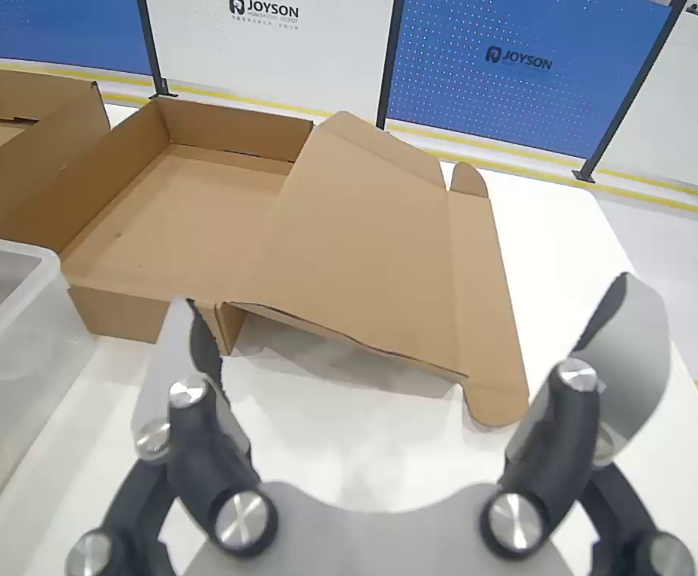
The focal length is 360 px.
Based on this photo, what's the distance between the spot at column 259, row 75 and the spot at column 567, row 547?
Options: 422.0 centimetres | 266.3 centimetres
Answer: 266.3 centimetres
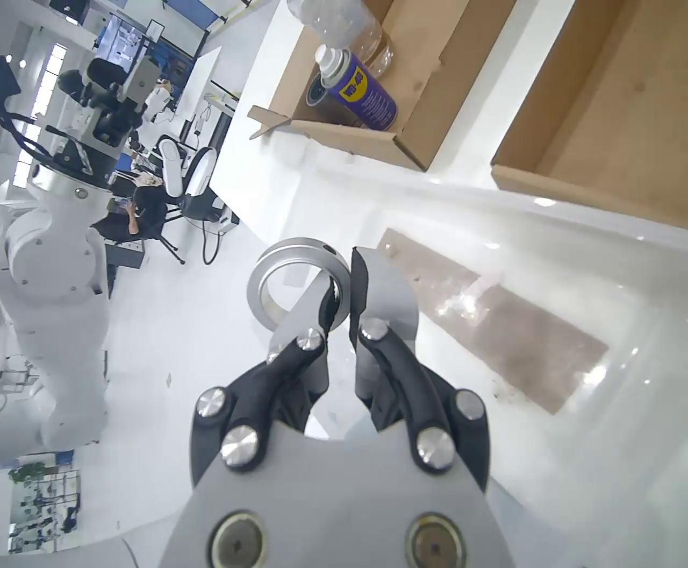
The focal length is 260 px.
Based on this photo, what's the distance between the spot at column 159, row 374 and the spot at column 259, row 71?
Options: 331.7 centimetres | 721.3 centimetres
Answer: 331.7 centimetres
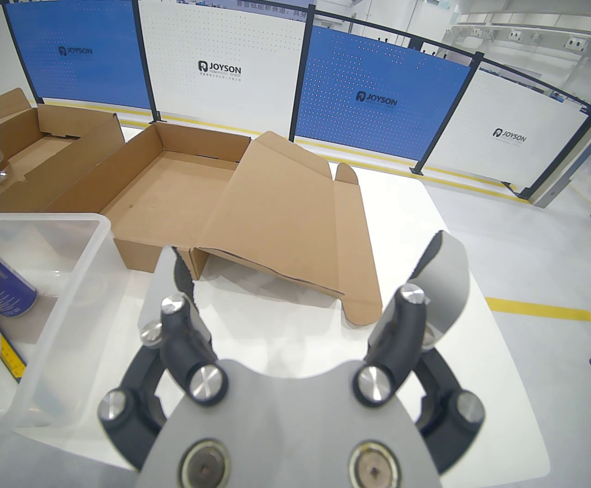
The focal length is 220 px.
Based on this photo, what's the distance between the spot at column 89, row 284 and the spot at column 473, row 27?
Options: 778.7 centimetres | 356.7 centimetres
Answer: 356.7 centimetres
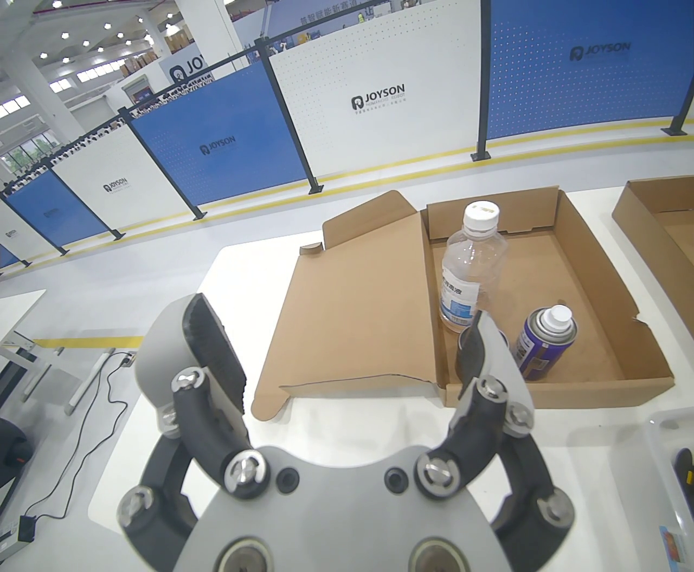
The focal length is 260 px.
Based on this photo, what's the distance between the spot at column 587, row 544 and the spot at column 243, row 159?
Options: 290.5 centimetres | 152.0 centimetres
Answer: 290.5 centimetres
